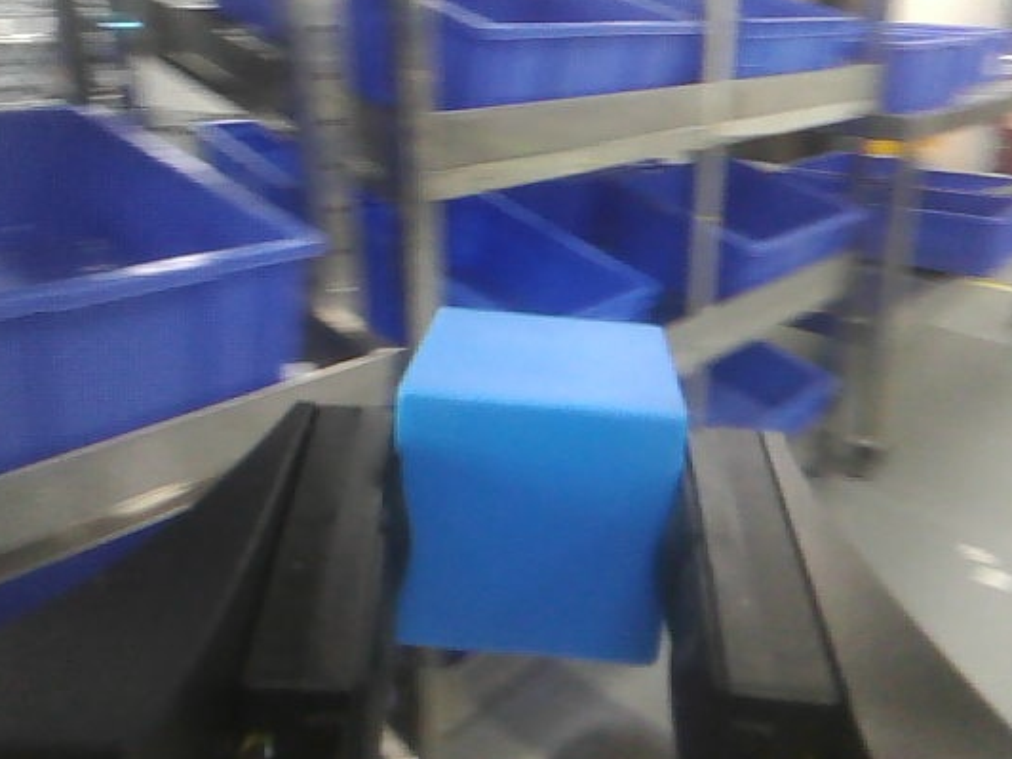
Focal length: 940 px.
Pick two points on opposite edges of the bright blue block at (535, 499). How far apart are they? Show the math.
Actual size ≈ 4.3 cm
Opposite edges: (524, 651), (550, 319)
Apparent size = sqrt((550 - 524)^2 + (651 - 319)^2) = 333 px
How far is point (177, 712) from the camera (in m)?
0.062
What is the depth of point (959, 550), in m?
2.216
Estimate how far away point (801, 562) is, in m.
0.088
